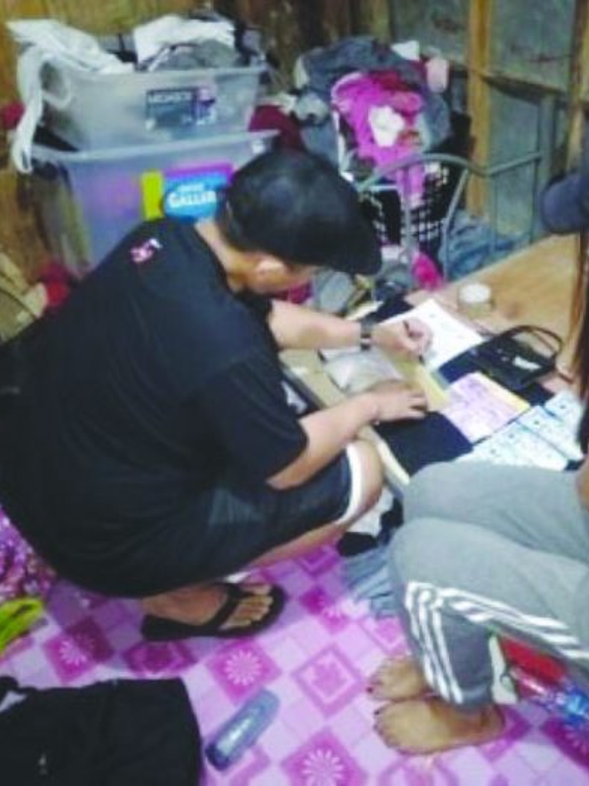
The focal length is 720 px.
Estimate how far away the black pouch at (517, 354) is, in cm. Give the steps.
Opposite edges: (487, 375), (557, 334)
Actual size ~ 17.6 cm
Size in the image = sqrt((557 - 487)**2 + (375 - 334)**2) = 81 px
Depth = focal length * actual size / size in the image = 720 * 17.6 / 81 = 156.4 cm
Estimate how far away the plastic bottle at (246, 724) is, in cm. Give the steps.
Opposite edges: (276, 695), (209, 763)
Actual size ~ 18.7 cm
Size in the image = sqrt((276 - 209)**2 + (763 - 695)**2) = 95 px
Depth = focal length * actual size / size in the image = 720 * 18.7 / 95 = 141.7 cm
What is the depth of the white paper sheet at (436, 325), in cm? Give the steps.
Opposite edges: (387, 321), (483, 339)
Actual size ~ 22.5 cm
Size in the image = sqrt((483 - 387)**2 + (339 - 321)**2) = 98 px
Depth = focal length * actual size / size in the image = 720 * 22.5 / 98 = 165.3 cm
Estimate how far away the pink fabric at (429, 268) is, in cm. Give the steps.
Opposite edges: (417, 251), (433, 290)
Actual size ~ 12.4 cm
Size in the image = sqrt((433 - 417)**2 + (290 - 251)**2) = 42 px
Depth = focal length * actual size / size in the image = 720 * 12.4 / 42 = 212.6 cm
